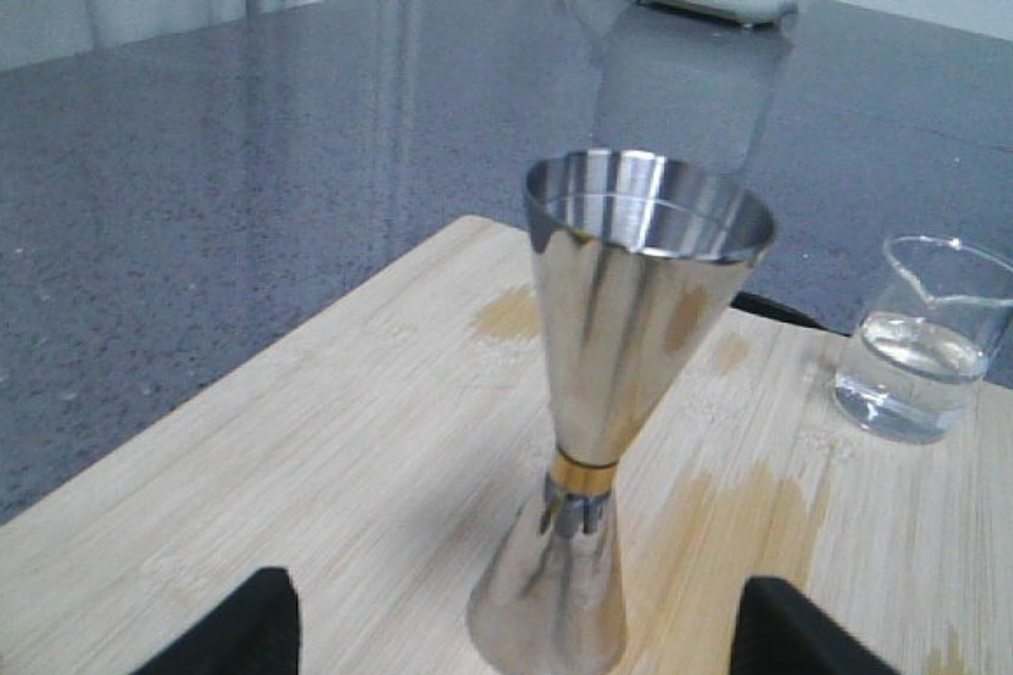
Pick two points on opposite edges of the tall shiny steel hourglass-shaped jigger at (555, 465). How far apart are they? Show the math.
Real span ≈ 12.4 cm
Opposite edges: (486, 657), (666, 160)
Span in the image = √((666 - 486)² + (657 - 160)²) = 529 px
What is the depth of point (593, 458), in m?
0.183
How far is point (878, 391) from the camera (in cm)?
31.4
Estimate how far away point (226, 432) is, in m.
0.264
